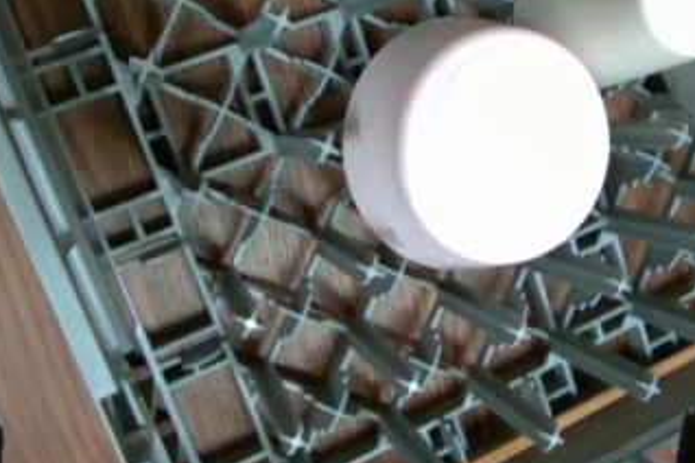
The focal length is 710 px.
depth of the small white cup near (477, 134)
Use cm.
The depth is 28.9 cm.

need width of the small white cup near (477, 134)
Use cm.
Just about 11.4 cm.

